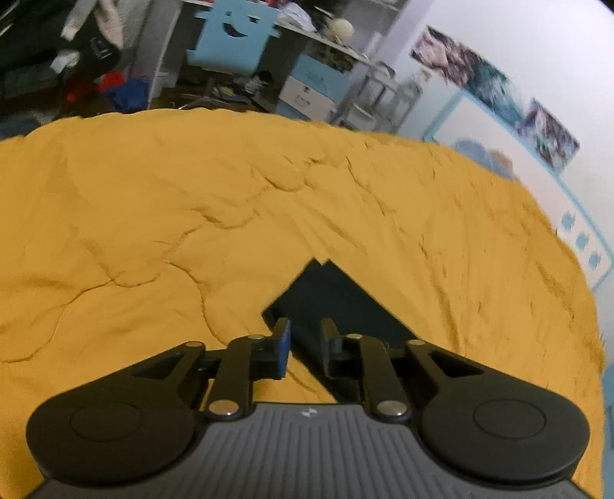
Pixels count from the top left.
### Need depth of the pants at pixel x=330, y=299 from the camera. Answer in centimetres. Return JSON.
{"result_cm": 30.5}

### Check whether the distance from the camera to point x=460, y=66 is below 64 centimeters. Return JSON.
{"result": false}

### Is point x=411, y=103 at less than 100 centimeters from the camera? Return JSON.
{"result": false}

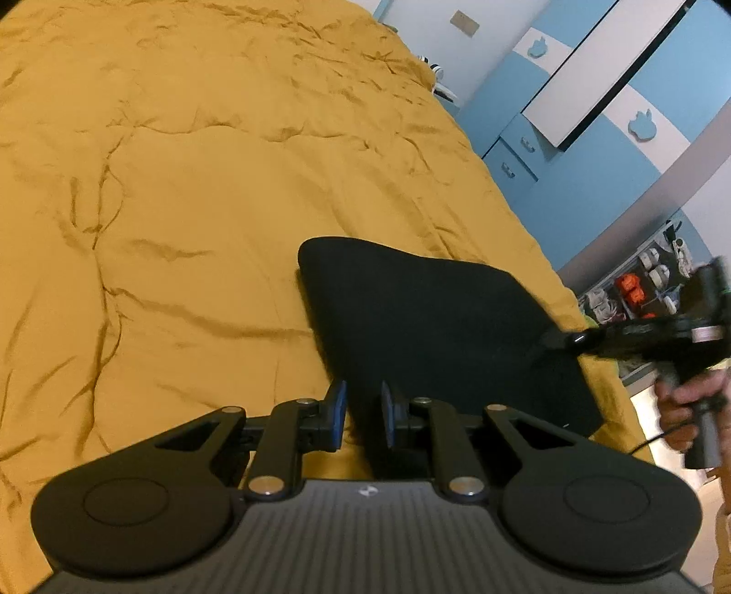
### Need depth of point x=140, y=515 from the camera. Answer in centimetres. Return JSON.
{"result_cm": 4.4}

### Check whether the distance from the camera to the bed at pixel x=182, y=183 is below 10 centimeters. Return JSON.
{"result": false}

### Is point x=613, y=73 at less than 200 centimeters from the camera? Return JSON.
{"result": true}

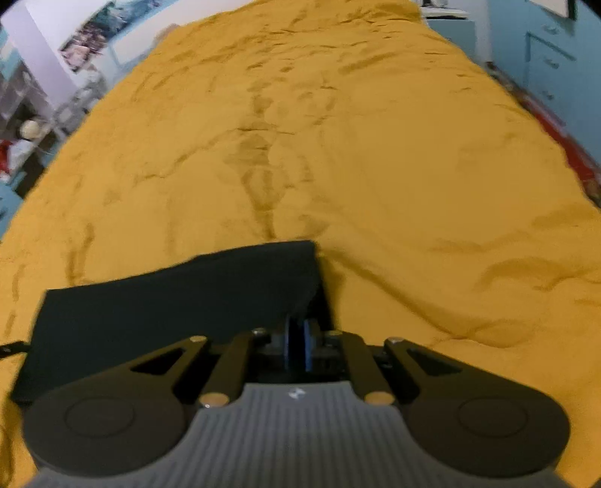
### Need depth of the wrinkled bedspread at pixel x=338, y=149 from the camera. Answer in centimetres. Return JSON.
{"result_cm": 28.2}

### Check whether the distance from the camera to point x=331, y=244 is below 29 centimeters. Return JSON.
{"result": true}

### Is point x=449, y=50 at less than 70 centimeters from the camera? Return JSON.
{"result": true}

